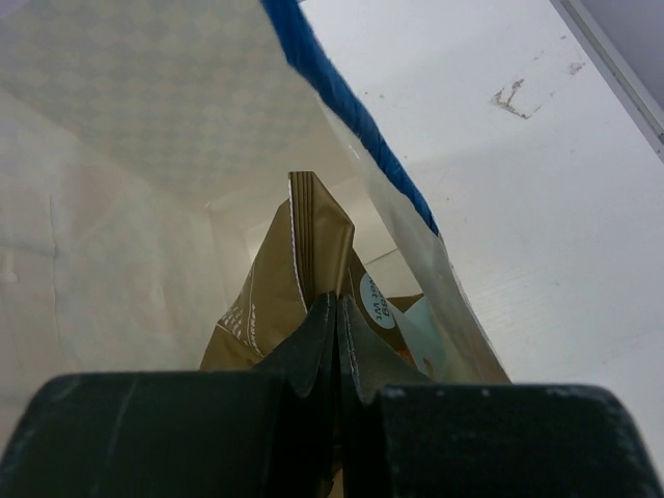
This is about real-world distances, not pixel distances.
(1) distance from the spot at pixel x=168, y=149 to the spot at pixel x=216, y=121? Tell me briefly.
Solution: Somewhere around 0.043 m.
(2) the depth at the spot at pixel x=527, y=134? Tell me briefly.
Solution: Its depth is about 0.401 m.
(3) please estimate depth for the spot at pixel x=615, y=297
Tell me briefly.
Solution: 0.339 m.
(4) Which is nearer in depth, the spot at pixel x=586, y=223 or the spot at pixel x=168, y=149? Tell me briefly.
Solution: The nearer one is the spot at pixel x=168, y=149.
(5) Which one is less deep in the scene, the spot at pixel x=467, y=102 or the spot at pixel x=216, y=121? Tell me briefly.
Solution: the spot at pixel x=216, y=121
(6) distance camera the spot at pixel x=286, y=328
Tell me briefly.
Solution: I'd estimate 0.158 m.
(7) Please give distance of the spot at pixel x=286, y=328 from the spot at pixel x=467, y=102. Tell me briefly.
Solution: Best guess: 0.365 m.
